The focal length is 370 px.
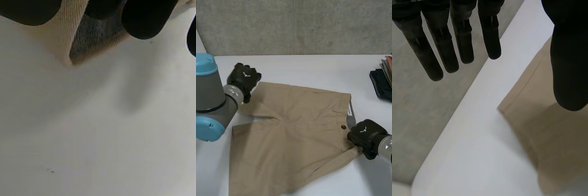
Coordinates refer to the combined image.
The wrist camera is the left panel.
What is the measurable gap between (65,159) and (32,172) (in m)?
0.01

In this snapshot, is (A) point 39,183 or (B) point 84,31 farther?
(B) point 84,31

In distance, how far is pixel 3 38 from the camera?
14.6 centimetres

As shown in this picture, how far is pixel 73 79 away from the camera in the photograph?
0.514 ft

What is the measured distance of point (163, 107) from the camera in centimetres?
17.5

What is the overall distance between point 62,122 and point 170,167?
0.05 m

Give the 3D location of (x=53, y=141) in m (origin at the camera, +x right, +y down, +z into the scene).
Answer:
(-0.017, 0.016, 0.144)

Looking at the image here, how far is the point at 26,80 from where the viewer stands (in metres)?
0.15

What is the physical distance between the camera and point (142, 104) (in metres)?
0.17

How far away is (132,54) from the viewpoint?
0.574ft

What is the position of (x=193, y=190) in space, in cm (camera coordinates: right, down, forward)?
(4.3, 4.1, 17.0)

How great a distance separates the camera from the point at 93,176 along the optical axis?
148 millimetres

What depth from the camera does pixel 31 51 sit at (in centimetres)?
15.1

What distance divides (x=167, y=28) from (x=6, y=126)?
0.10 metres

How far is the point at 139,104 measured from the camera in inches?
6.65

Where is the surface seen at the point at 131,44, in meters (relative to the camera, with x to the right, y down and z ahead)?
(0.016, -0.026, 0.176)

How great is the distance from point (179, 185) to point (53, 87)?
0.07m

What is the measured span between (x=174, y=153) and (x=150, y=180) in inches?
0.74
